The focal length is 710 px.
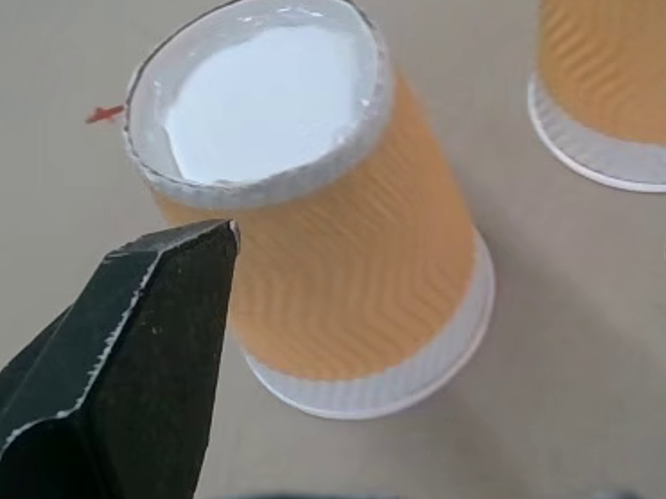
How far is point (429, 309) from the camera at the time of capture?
17.4cm

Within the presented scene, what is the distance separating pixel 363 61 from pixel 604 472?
0.104m

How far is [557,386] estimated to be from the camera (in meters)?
0.168

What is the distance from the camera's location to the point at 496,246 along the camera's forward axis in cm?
19.3

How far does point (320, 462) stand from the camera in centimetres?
17.5

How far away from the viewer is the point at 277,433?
18.2 centimetres

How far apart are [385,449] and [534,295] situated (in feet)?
0.179

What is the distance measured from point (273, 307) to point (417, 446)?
0.161ft

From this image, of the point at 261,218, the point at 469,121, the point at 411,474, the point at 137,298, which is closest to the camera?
the point at 137,298

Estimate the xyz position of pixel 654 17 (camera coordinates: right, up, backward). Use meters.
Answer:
(0.074, 0.054, -0.155)

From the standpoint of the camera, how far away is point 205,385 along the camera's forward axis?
8.8 centimetres

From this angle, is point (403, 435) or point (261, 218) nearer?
point (261, 218)

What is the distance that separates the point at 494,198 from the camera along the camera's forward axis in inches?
7.96

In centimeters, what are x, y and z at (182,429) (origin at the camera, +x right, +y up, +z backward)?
(-1.6, -1.9, -7.8)

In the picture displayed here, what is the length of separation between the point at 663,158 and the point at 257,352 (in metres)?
0.120

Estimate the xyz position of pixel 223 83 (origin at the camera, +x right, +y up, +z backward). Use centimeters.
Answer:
(-2.2, 3.4, -14.7)

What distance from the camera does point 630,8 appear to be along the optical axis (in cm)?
15.5

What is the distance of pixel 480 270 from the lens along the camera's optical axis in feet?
0.616

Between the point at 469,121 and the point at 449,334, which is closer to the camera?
the point at 449,334

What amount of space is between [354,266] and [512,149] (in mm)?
84

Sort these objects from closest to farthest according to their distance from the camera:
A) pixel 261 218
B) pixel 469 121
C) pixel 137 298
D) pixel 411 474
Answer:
pixel 137 298 < pixel 261 218 < pixel 411 474 < pixel 469 121

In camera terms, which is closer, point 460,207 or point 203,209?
point 203,209

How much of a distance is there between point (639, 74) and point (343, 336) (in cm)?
9.7
